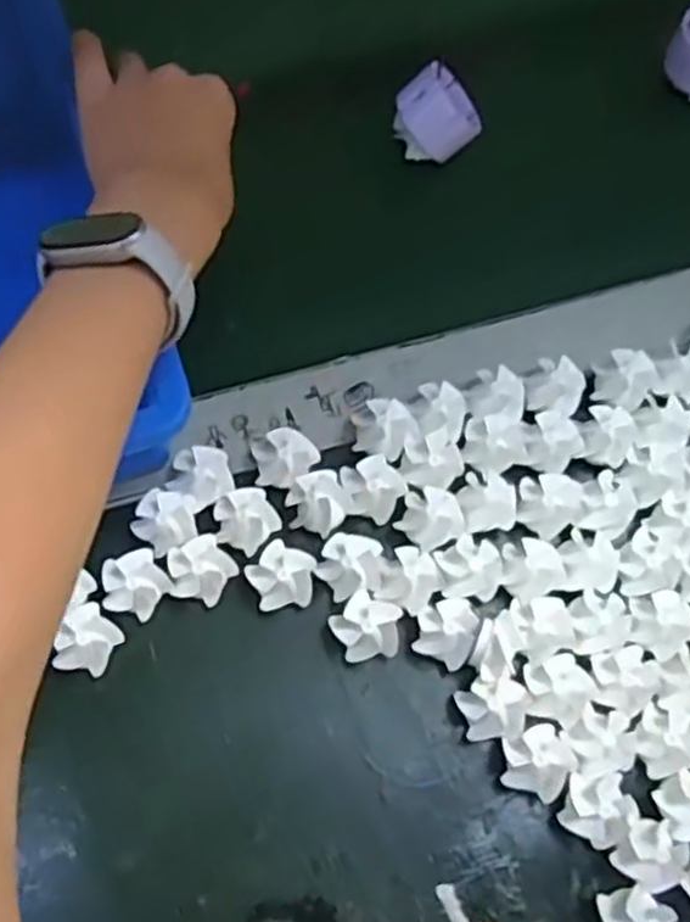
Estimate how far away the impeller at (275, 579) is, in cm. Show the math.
Opposite edges: (279, 537), (279, 610)
True size ≈ 3.6 cm
Size in pixels = 610 - 537 = 73 px
Focal length ≈ 830 px
Distance = focal length * true size / size in pixels = 830 * 3.6 / 73 = 40.9 cm
